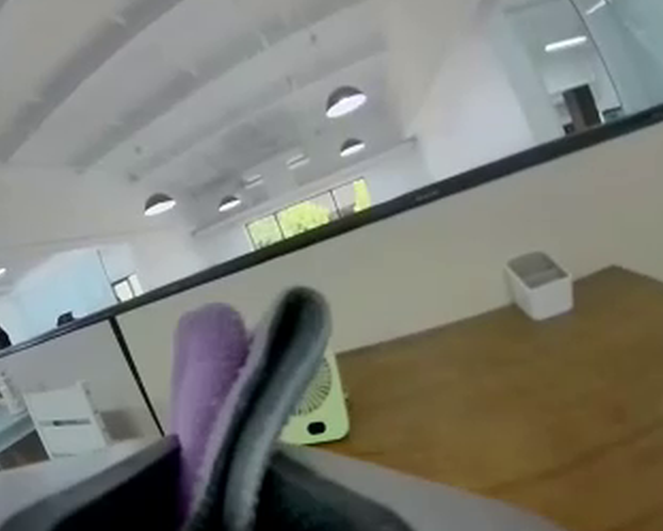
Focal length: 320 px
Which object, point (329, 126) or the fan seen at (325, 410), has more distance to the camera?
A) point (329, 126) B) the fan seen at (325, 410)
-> A) point (329, 126)
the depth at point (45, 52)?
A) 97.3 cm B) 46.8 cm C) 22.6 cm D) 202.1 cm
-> D) 202.1 cm
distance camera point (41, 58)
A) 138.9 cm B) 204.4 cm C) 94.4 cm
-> B) 204.4 cm
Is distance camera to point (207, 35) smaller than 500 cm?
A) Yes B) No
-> A) Yes
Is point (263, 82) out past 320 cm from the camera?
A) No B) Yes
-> B) Yes
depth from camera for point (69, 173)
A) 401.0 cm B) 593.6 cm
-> A) 401.0 cm
